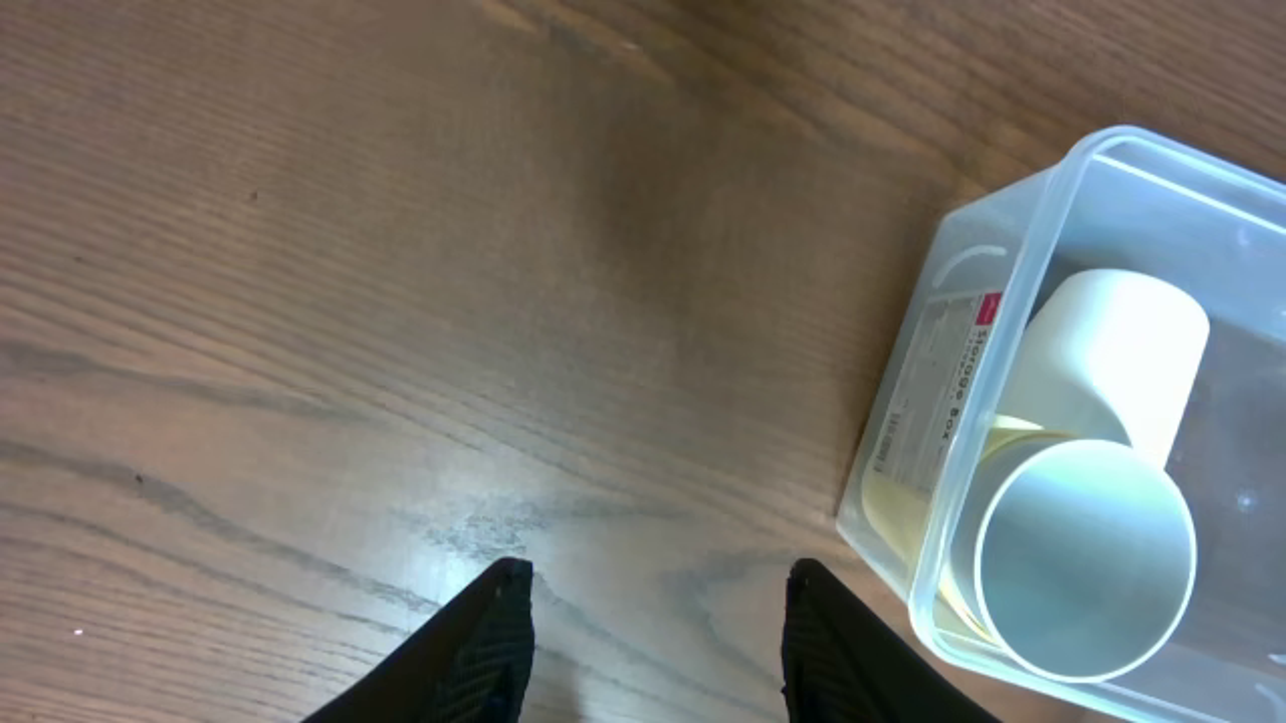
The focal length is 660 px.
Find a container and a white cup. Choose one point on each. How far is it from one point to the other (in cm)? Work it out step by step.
Container: at (1150, 209), depth ~ 23.6 cm
White cup: at (1074, 545), depth ~ 22.0 cm
Offset in the image plane ~ 12.4 cm
Depth offset = 23.6 - 22.0 = 1.6 cm
Straight-line distance = sqrt(offset in the image plane**2 + depth offset**2) = sqrt(12.4**2 + 1.6**2) = 12.5 cm
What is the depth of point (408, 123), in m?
0.28
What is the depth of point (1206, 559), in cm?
33.1
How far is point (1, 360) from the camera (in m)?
0.27
